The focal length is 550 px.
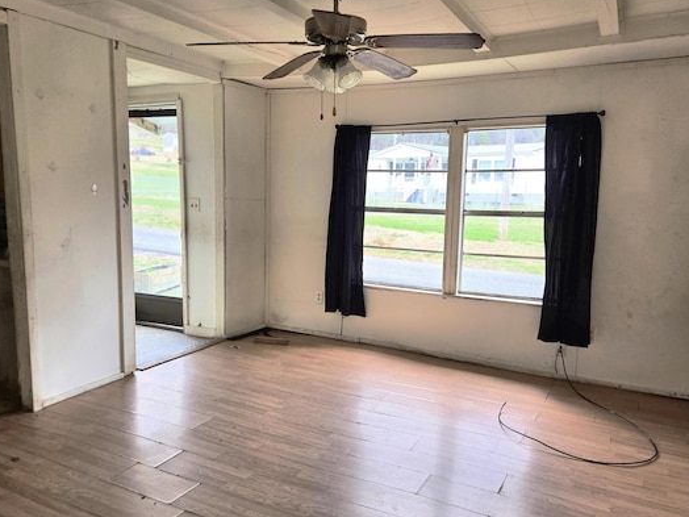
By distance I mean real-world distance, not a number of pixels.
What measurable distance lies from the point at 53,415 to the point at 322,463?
179 cm

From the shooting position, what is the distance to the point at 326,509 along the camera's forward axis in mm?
2451

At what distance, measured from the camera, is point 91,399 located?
11.9 ft

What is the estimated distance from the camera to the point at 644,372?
4101 mm

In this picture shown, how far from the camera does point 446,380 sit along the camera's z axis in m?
4.24

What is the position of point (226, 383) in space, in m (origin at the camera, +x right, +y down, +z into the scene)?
(-0.88, 0.93, 4.01)

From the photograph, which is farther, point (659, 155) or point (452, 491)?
point (659, 155)

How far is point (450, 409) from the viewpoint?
367 centimetres

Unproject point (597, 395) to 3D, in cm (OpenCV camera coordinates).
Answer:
(184, 100, 403)

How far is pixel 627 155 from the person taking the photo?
405 centimetres

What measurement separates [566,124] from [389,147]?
58.0 inches

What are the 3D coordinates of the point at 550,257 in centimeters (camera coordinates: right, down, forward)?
(157, -1, 427)

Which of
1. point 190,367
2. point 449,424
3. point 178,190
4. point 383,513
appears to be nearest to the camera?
point 383,513

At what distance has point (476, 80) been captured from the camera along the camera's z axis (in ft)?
14.8

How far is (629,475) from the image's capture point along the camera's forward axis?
113 inches

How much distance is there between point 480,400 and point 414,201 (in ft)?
6.07

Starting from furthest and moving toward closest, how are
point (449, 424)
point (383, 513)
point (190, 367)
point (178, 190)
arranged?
point (178, 190) > point (190, 367) > point (449, 424) > point (383, 513)

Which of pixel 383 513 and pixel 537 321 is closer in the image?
pixel 383 513

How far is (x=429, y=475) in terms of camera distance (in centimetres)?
281

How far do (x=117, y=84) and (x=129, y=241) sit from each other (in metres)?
1.11

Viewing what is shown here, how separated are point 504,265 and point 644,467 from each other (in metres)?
1.95

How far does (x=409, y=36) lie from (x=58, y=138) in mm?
2313
